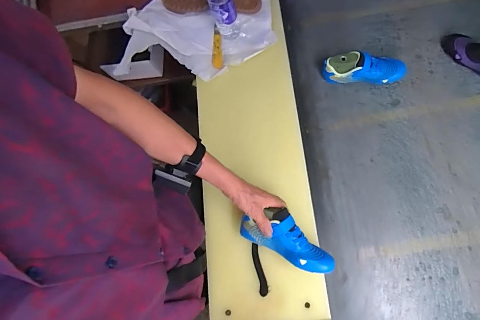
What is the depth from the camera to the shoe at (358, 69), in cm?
77.0
